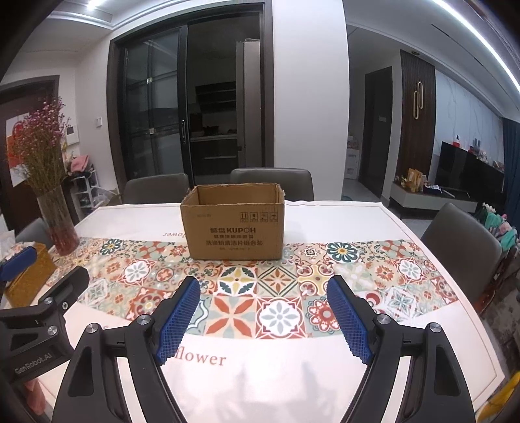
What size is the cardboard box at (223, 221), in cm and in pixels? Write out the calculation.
Real size ≈ 22.8 cm
Edge pixels: (182, 221), (283, 221)
Apparent size = 283 - 182 = 101 px
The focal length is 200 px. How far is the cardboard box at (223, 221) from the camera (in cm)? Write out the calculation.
Distance from the camera = focal length · real size / apparent size = 200 · 22.8 / 101 = 45.1 cm
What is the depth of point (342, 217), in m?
0.685
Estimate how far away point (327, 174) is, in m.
1.563
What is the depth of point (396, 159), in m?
2.163
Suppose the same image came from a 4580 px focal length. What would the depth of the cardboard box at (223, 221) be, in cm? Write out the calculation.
Distance from the camera = focal length · real size / apparent size = 4580 · 22.8 / 101 = 1033.9 cm
